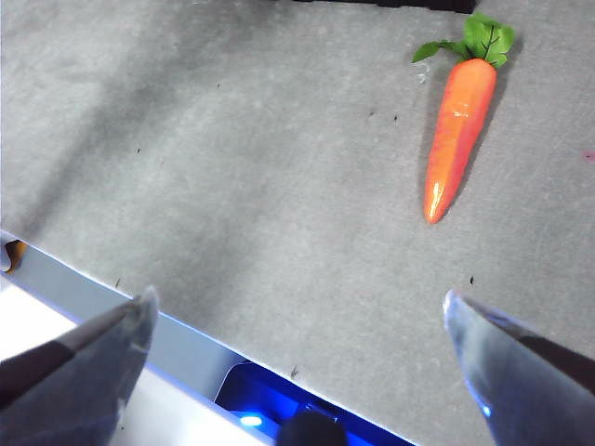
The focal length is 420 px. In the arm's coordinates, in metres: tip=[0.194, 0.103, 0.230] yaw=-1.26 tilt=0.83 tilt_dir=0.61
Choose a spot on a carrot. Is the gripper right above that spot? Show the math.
Carrot: at (486, 44)
Where the gripper would land: (389, 364)
Error right in the picture ≈ 0.105 m
Error up in the picture ≈ 0.254 m
Picture right, in the arm's axes = (cos(yaw), sin(yaw)) = (cos(-1.26), sin(-1.26)) = (0.306, -0.952)
Picture up, in the arm's axes = (-sin(yaw), cos(yaw)) = (0.952, 0.306)
Move = error right × picture right + error up × picture up = 0.105 × (0.306, -0.952) + 0.254 × (0.952, 0.306) = (0.274, -0.022) m
Target = tip + move = (0.194, 0.103) + (0.274, -0.022) = (0.468, 0.081) m
Length of the move = √(0.274² + (-0.022)²) = 0.275 m
Lined up (within 0.02 m)? 0.275 ≥ 0.02, so no
